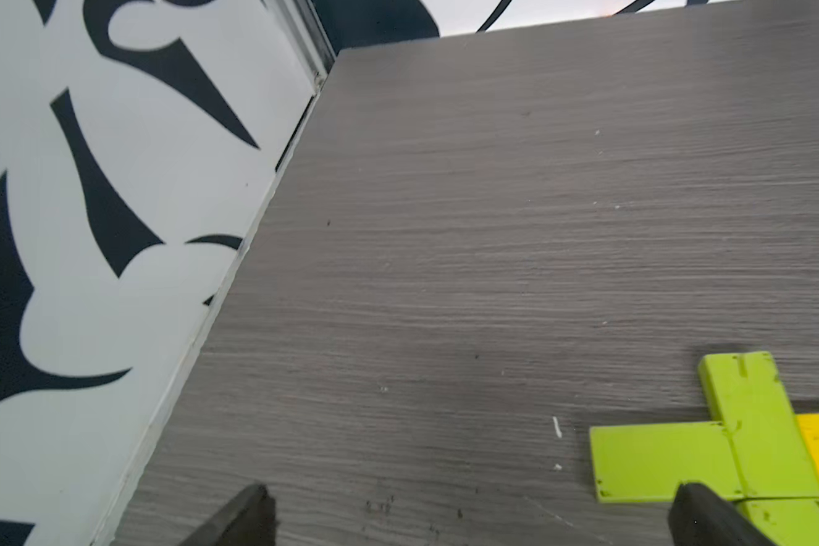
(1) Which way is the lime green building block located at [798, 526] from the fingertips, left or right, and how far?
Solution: 135 millimetres right.
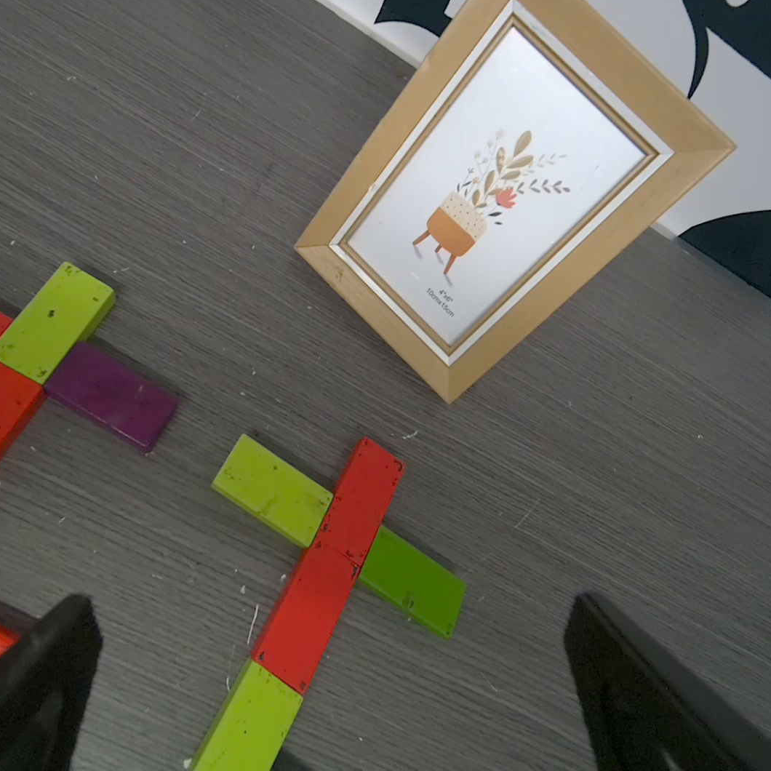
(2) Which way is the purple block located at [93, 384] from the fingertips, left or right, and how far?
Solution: 128 millimetres left.
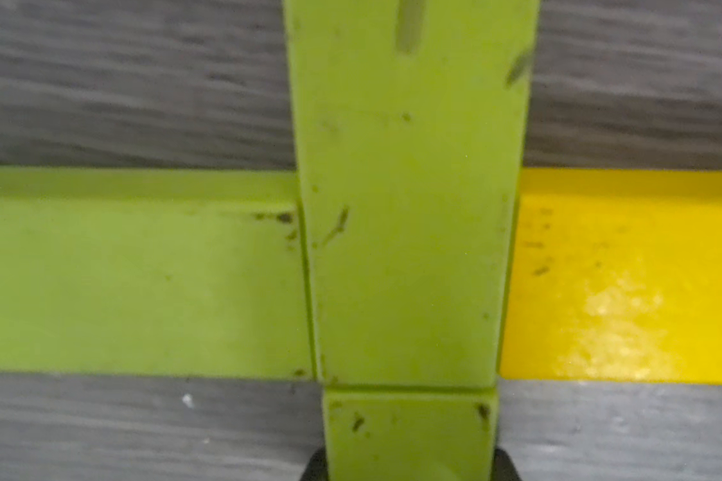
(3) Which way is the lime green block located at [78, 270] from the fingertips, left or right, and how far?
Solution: 48 millimetres left.
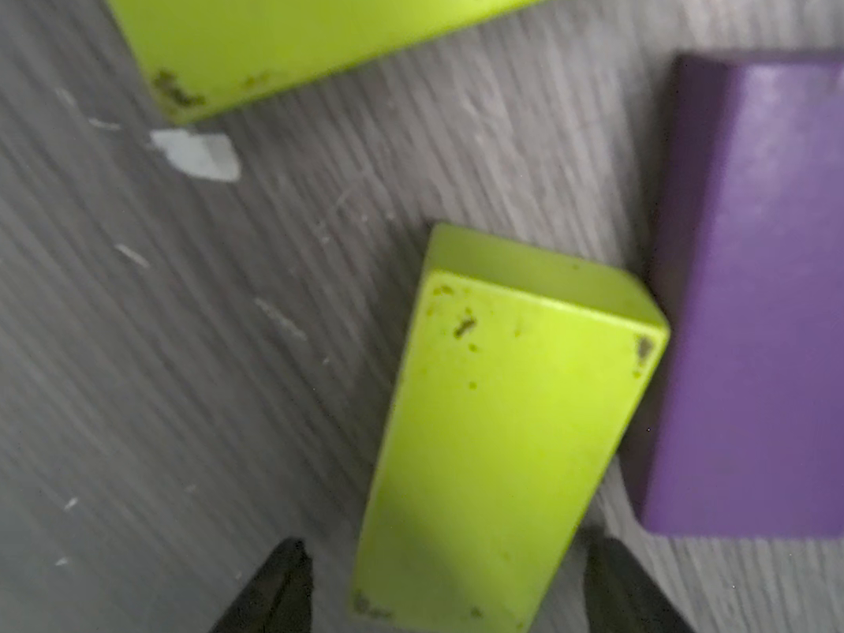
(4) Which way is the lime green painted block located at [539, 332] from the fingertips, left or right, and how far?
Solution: 12 millimetres right.
